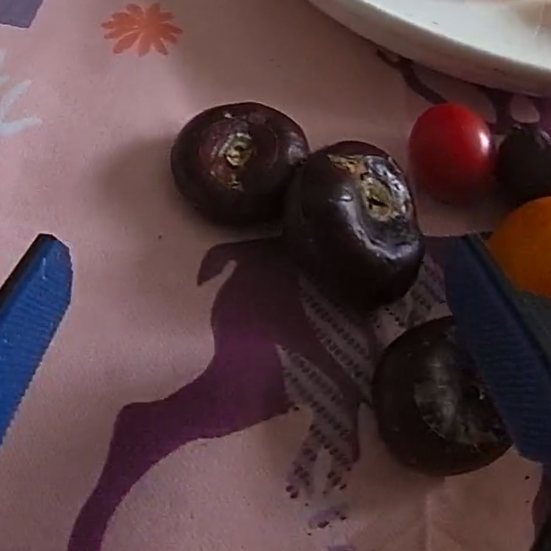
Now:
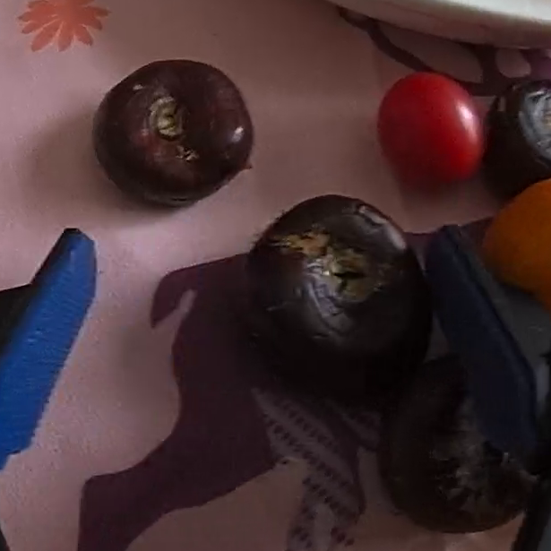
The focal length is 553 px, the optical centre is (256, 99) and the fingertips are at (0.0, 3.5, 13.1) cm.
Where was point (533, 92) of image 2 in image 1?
[538, 135]
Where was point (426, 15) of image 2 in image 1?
[452, 58]
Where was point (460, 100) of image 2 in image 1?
[474, 128]
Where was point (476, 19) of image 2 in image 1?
[494, 64]
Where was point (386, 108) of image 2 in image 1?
[416, 131]
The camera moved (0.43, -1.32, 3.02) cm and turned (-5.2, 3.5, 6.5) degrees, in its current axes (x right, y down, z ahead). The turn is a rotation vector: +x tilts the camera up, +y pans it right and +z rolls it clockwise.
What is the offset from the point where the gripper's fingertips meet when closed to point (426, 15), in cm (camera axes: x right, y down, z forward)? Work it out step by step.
Same point in image 1: (452, 58)
Lens distortion: small
Without the rotation = (452, 58) rotated by (5.2, -3.5, -6.5) degrees = (408, -12)
Disparity in y = -12 - 15 = -27 px
Pixels from centre = -12 - 99 = -111 px
Depth = (focal length * move down - pixels from centre * move ahead) / disparity = (553 * (-1.32) - (-111) * 3.02) / (-27) = (-729.96 - (-335.22)) / (-27) = -394.74 / (-27) = 14.6 cm
Right of the camera ≈ 4.7 cm
Down from the camera ≈ -2.3 cm
From the fingertips = (right, down, depth) - fingertips = (4.7, -2.3, 14.6) - (0.0, 3.5, 13.1) = (4.7, -5.8, 1.5) cm
Would the fingertips close on that exact spot? no
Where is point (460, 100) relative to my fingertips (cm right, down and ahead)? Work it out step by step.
Same point in image 1: (474, 128)
Lens distortion: large, but it mostly cancels out here
Without the rotation = (474, 128) rotated by (5.2, -3.5, -6.5) degrees = (435, 55)
Disparity in y = 55 - 100 = -45 px
Pixels from centre = 55 - 99 = -44 px
Depth = (focal length * move down - pixels from centre * move ahead) / disparity = (553 * (-1.32) - (-44) * 3.02) / (-45) = (-729.96 - (-132.88)) / (-45) = -597.08 / (-45) = 13.3 cm
Right of the camera ≈ 5.1 cm
Down from the camera ≈ 0.0 cm
From the fingertips = (right, down, depth) - fingertips = (5.1, 0.0, 13.3) - (0.0, 3.5, 13.1) = (5.1, -3.5, 0.2) cm
Would the fingertips close on that exact spot? no
